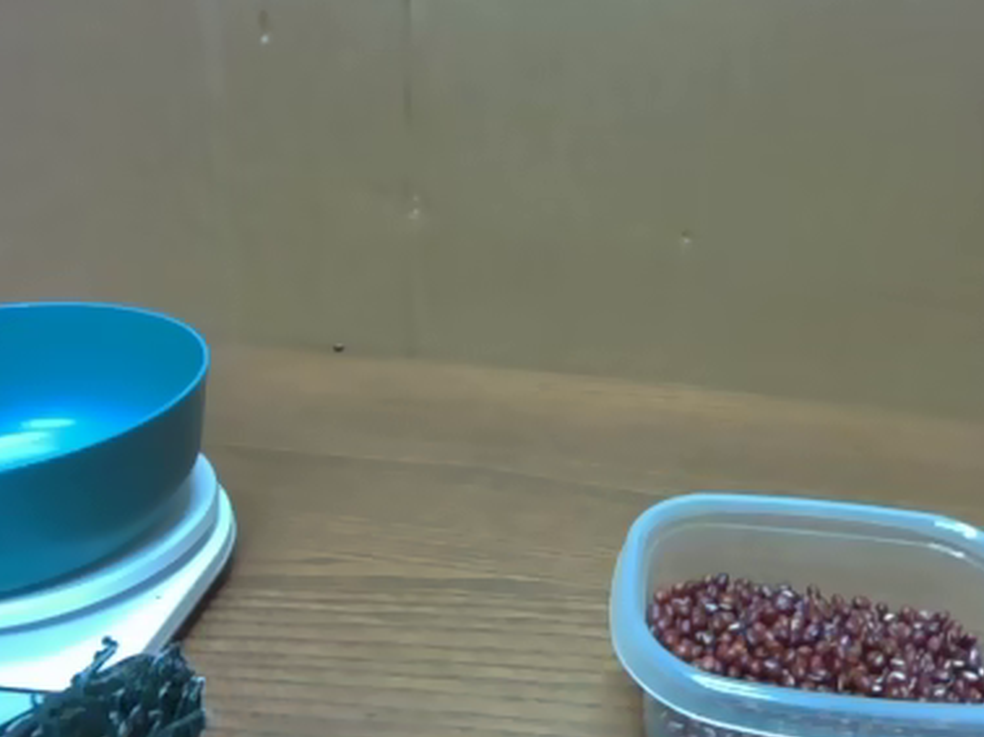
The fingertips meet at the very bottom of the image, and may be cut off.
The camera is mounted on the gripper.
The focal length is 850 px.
### In order to align with the scale at pixel <175, 553>, should the arm translate left or right? Use a full sentence.
In this image, the scale at pixel <175, 553> sits on the gripper's left.

### With 40 centimeters more along my pointing direction, would I still be short of the scale at pixel <175, 553>? Answer yes or no.
no

